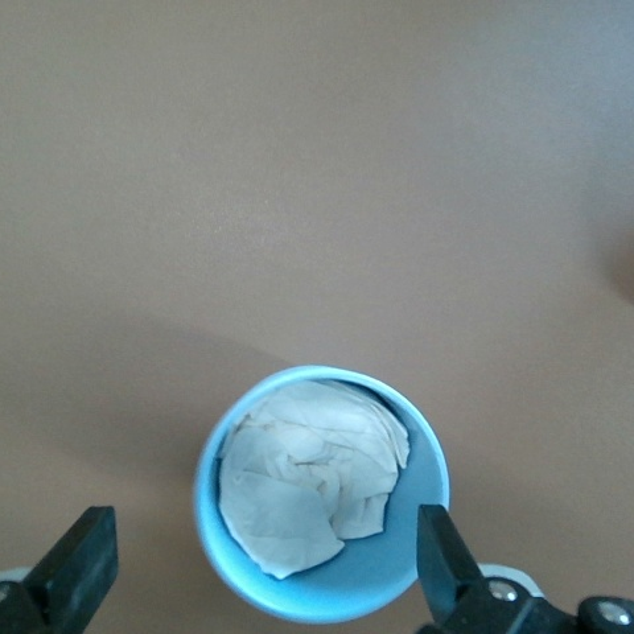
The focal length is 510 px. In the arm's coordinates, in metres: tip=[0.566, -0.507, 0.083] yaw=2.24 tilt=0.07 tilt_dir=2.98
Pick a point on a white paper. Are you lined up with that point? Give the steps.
White paper: at (315, 456)
Spot straight below the gripper: (268, 488)
Error right in the picture ≈ 0.017 m
Error up in the picture ≈ 0.011 m
Picture right, in the arm's axes = (cos(yaw), sin(yaw)) = (cos(2.24), sin(2.24)) = (-0.620, 0.784)
Picture up, in the arm's axes = (-sin(yaw), cos(yaw)) = (-0.784, -0.620)
Move = error right × picture right + error up × picture up = 0.017 × (-0.620, 0.784) + 0.011 × (-0.784, -0.620) = (-0.019, 0.007) m
Goal = tip + move = (0.566, -0.507) + (-0.019, 0.007) = (0.547, -0.500) m
Length of the move = √((-0.019)² + 0.007²) = 0.02025 m
Lined up (within 0.02 m)? 0.02025 ≥ 0.02, so no
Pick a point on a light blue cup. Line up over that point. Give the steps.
Light blue cup: at (373, 568)
Spot straight below the gripper: (268, 488)
Error right in the picture ≈ 0.036 m
Error up in the picture ≈ -0.026 m
Picture right, in the arm's axes = (cos(yaw), sin(yaw)) = (cos(2.24), sin(2.24)) = (-0.620, 0.784)
Picture up, in the arm's axes = (-sin(yaw), cos(yaw)) = (-0.784, -0.620)
Move = error right × picture right + error up × picture up = 0.036 × (-0.620, 0.784) + (-0.026) × (-0.784, -0.620) = (-0.002, 0.044) m
Goal = tip + move = (0.566, -0.507) + (-0.002, 0.044) = (0.564, -0.463) m
Length of the move = √((-0.002)² + 0.044²) = 0.044 m
Lined up before the move (within 0.02 m)? 0.044 ≥ 0.02, so no
